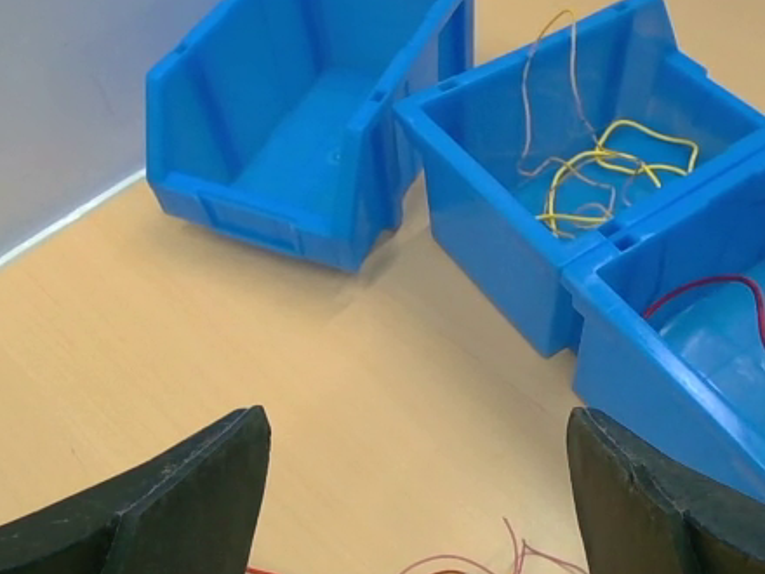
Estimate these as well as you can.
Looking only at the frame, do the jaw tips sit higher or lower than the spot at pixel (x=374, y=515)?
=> higher
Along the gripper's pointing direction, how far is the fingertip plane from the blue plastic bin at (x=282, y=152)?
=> roughly 368 mm
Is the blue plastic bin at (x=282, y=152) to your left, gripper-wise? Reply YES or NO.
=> YES
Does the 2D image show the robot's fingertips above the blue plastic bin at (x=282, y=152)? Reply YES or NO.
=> NO
